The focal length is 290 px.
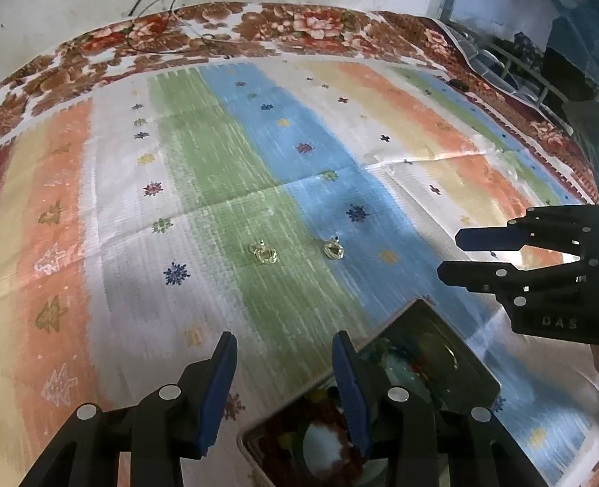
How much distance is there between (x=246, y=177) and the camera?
314mm

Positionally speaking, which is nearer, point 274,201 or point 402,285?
point 402,285

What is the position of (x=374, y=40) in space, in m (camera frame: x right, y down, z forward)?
(0.275, -0.733, 0.816)

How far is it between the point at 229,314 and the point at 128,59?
0.726m

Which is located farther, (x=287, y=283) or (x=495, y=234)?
(x=287, y=283)

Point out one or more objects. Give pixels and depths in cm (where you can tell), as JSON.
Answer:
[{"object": "floral blanket", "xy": [279, 17]}, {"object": "dark metal jewelry box", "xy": [473, 366], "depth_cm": 15.0}, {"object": "striped cloth", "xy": [45, 241], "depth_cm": 22.4}]

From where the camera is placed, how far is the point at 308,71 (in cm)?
54.5

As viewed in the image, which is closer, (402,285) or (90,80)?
(402,285)

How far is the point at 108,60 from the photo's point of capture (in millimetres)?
513

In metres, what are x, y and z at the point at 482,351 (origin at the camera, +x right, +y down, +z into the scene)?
(0.175, 0.096, 0.216)

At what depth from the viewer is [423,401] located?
0.070m

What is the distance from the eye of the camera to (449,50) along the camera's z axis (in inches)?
35.22

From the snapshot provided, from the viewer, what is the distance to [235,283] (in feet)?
0.778

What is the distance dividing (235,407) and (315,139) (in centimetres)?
33.6

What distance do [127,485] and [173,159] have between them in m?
0.339

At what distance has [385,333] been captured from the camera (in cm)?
16.0

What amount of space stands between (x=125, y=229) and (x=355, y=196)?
0.250 metres

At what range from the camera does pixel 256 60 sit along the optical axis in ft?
1.837
